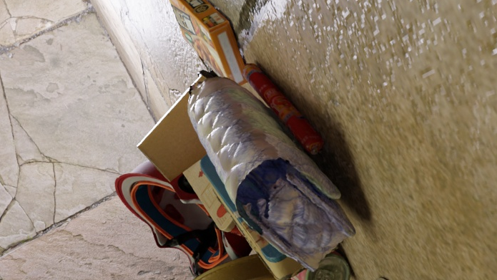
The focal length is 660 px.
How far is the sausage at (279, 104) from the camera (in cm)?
60.4
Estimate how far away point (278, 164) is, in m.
0.564
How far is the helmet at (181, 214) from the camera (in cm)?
104.9
